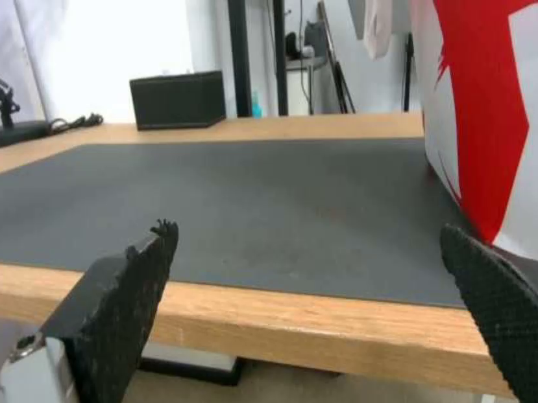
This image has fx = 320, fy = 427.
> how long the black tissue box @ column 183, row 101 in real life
22.9 centimeters.
